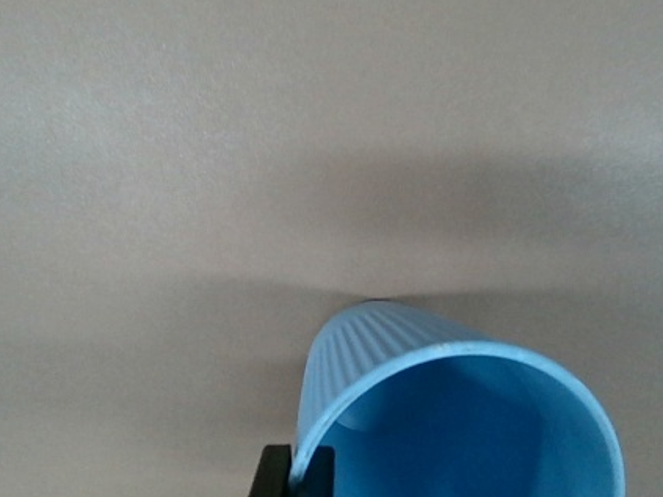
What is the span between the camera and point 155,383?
0.789 feet

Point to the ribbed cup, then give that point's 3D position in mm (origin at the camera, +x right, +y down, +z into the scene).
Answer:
(463, 442), at (48, 70, 216)

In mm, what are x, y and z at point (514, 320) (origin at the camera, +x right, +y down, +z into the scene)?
(72, 29, 238)

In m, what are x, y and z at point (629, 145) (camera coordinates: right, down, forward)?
(0.112, -0.039, 0.229)

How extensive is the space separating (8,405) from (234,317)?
9.9 cm

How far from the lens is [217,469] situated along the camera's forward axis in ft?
0.805

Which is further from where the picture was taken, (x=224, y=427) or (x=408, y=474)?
(x=224, y=427)

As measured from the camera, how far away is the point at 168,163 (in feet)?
0.752

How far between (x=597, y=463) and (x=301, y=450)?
3.00 inches

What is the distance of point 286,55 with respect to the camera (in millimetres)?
224

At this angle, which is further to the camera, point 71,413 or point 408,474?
point 71,413

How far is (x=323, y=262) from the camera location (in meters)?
0.234

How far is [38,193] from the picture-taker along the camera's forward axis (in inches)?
9.07

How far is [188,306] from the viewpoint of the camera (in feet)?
0.776

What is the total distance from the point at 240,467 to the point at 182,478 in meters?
0.025

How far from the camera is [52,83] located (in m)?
0.225
